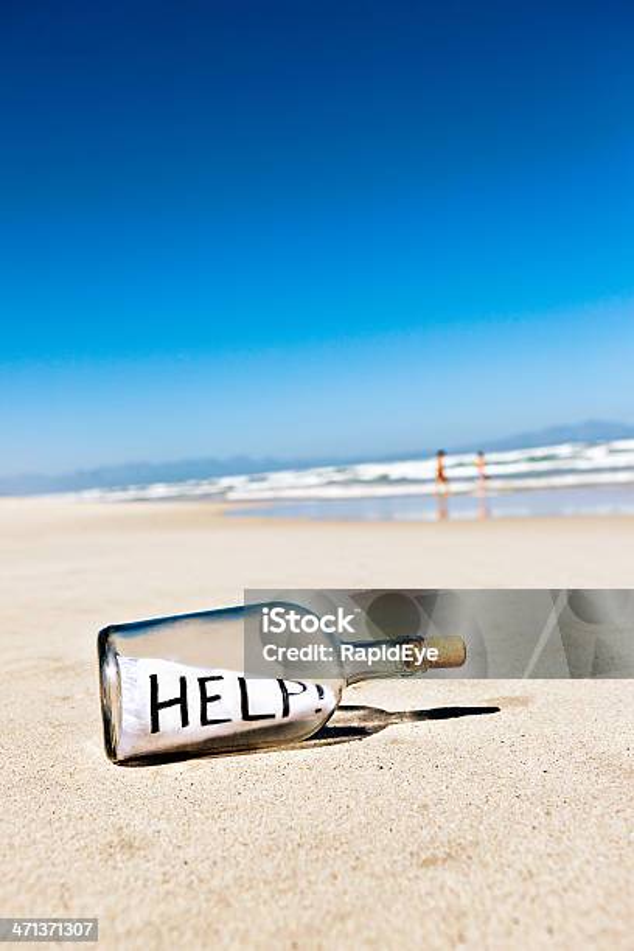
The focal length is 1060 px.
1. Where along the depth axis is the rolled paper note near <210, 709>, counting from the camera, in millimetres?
833 mm.
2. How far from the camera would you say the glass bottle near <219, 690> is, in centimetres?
83.3 cm.
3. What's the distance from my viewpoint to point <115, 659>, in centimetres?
84.3 cm.
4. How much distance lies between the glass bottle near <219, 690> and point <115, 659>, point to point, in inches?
3.4 in.
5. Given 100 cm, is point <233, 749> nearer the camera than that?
Yes.
